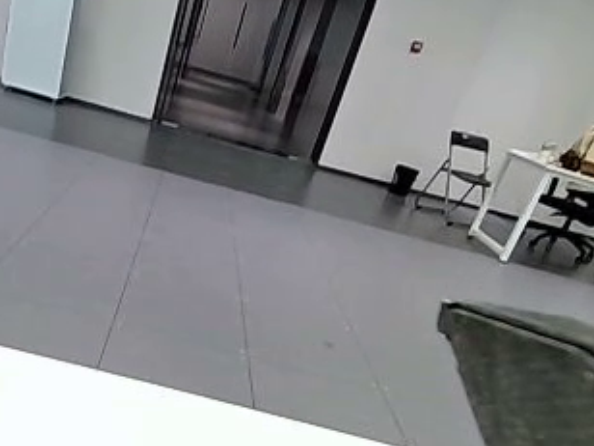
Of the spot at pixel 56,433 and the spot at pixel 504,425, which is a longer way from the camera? The spot at pixel 56,433
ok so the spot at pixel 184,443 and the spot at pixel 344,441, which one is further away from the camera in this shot The spot at pixel 344,441
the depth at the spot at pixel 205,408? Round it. Approx. 42 cm
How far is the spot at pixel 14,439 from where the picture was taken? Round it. Approx. 32 cm
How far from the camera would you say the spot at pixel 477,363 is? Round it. Approx. 9 cm
